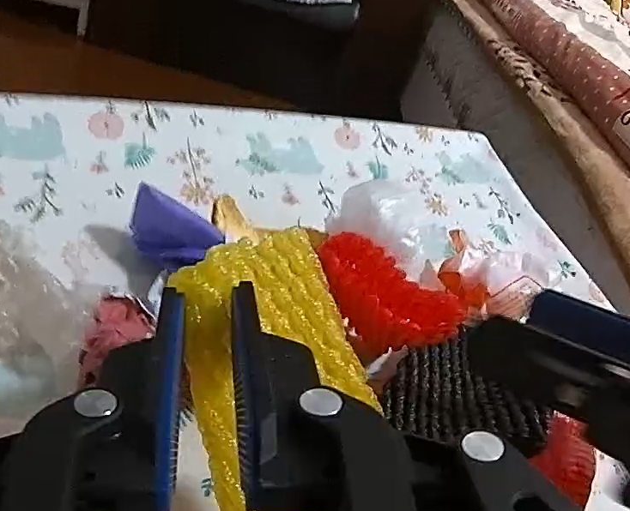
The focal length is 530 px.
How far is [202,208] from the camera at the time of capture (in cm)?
30.1

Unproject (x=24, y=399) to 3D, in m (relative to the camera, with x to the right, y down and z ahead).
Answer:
(-0.111, 0.062, 0.183)

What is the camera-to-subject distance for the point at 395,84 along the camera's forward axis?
1420mm

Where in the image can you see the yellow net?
[274,287]

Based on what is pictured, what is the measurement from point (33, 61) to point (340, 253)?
4.517ft

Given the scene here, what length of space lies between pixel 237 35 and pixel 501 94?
0.766 metres

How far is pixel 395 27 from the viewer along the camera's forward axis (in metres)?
1.307

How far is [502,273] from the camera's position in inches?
11.57

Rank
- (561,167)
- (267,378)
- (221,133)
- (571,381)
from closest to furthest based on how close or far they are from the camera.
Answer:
(267,378) < (571,381) < (221,133) < (561,167)

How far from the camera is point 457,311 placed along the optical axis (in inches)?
7.46

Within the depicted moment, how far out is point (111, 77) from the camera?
4.188 ft

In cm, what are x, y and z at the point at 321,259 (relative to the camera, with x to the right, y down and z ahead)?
(0.2, 0.1, 19.3)

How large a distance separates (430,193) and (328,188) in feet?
0.305

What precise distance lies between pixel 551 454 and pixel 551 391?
7.9 centimetres

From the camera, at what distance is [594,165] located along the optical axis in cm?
60.9

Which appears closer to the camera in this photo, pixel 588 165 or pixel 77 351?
pixel 77 351

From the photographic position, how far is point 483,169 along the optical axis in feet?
1.519

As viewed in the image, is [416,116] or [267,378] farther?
[416,116]
